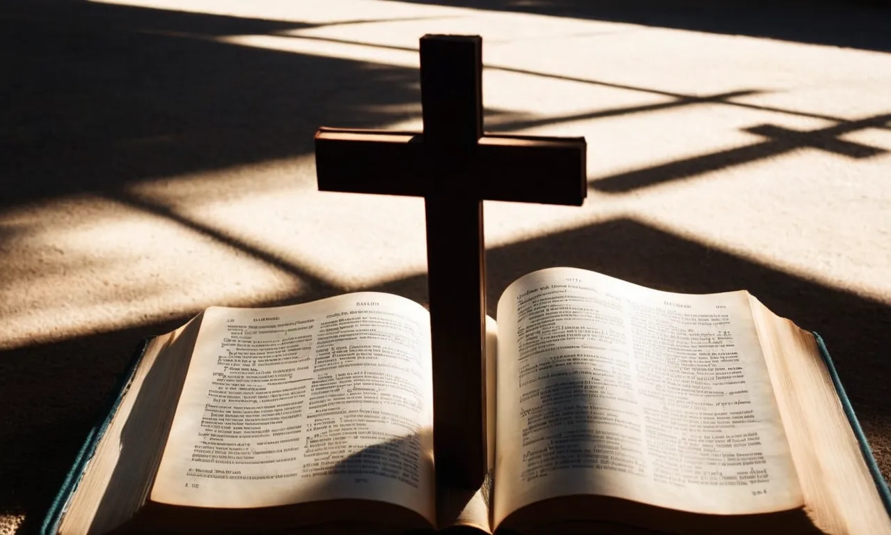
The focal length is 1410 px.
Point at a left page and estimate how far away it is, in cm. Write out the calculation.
Pixel: (305, 407)
Edges: (167, 445), (431, 375)
Size in the image = √((431 − 167)² + (445 − 375)²) = 273 px
Physical size ≈ 13.3 cm
Depth = focal length × physical size ÷ size in the image = 1410 × 13.3 ÷ 273 = 68.7 cm
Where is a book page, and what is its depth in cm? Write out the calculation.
Pixel: (636, 400)
Edges: (500, 354), (789, 451)
Size in the image = √((789 − 500)² + (451 − 354)²) = 305 px
Physical size ≈ 14.7 cm
Depth = focal length × physical size ÷ size in the image = 1410 × 14.7 ÷ 305 = 68.0 cm
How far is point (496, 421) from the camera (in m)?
0.70
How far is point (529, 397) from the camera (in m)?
0.69
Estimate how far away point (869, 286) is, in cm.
98.2
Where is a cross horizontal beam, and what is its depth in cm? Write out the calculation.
Pixel: (486, 168)
Edges: (315, 157), (585, 173)
Size in the image = √((585 − 315)² + (173 − 157)²) = 270 px
Physical size ≈ 11.9 cm
Depth = focal length × physical size ÷ size in the image = 1410 × 11.9 ÷ 270 = 62.1 cm
